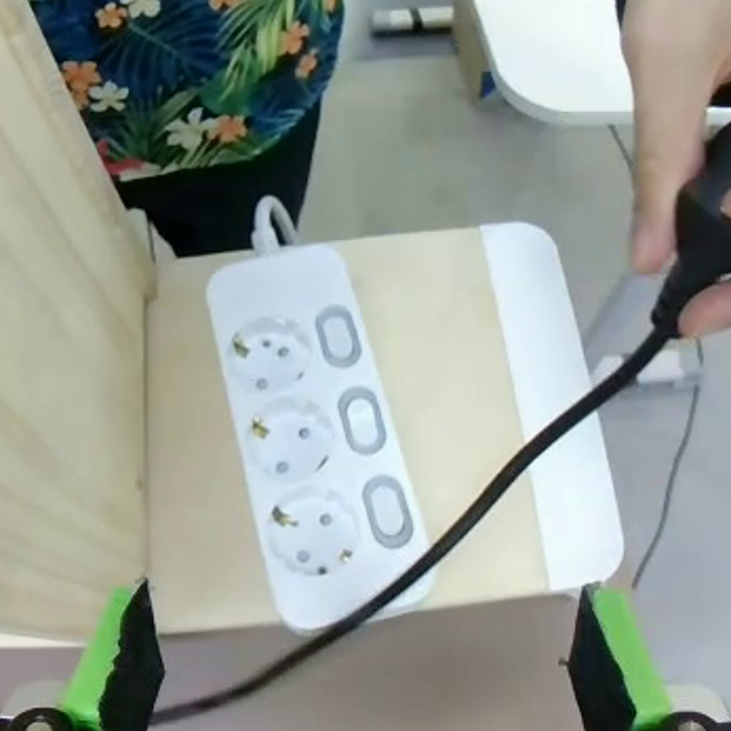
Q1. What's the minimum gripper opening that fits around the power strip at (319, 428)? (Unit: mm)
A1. About 68 millimetres across.

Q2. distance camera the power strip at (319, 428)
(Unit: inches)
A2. 13.1 inches from the camera.

